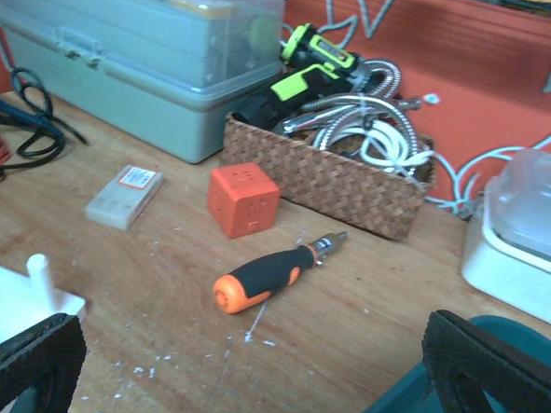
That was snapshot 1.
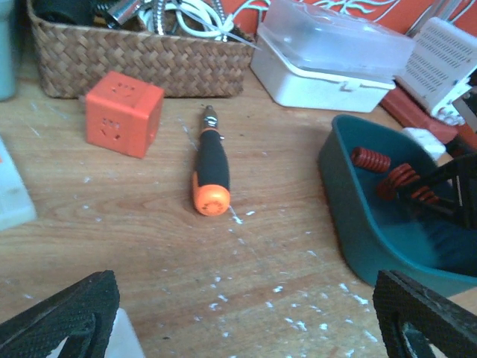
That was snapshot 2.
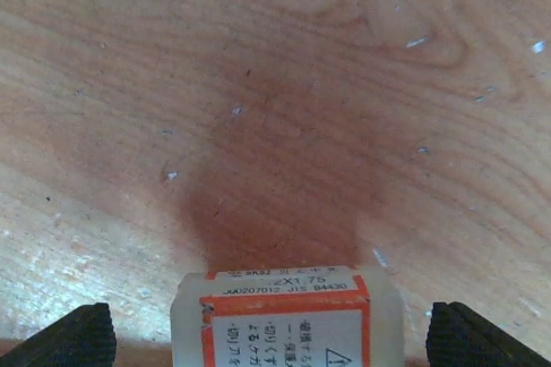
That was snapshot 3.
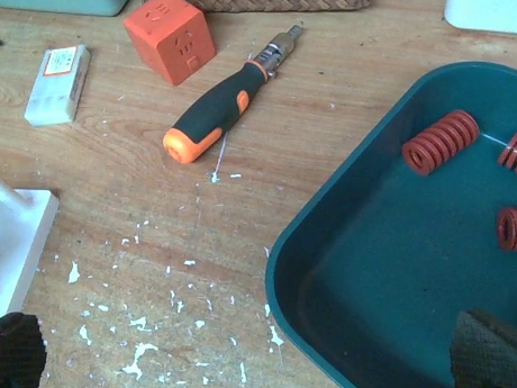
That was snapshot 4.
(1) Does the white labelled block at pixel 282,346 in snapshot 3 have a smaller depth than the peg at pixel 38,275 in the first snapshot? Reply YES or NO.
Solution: YES
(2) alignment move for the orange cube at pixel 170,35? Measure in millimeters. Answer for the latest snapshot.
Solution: left by 74mm / up by 11mm
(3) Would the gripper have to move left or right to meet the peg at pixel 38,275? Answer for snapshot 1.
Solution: left
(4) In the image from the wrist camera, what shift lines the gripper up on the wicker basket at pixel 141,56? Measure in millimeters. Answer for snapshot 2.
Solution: left by 122mm / up by 59mm
